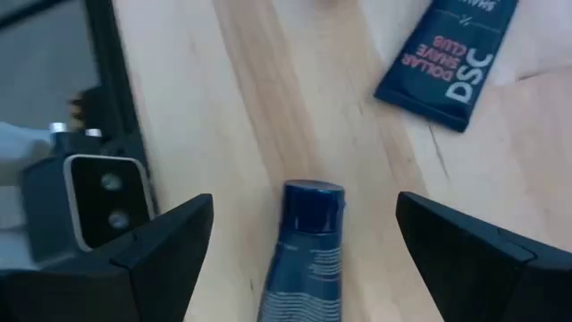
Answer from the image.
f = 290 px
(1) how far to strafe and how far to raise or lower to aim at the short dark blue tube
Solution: Correction is 0.3 cm left and 2.0 cm down.
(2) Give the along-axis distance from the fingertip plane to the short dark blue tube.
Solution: Something like 0.6 cm.
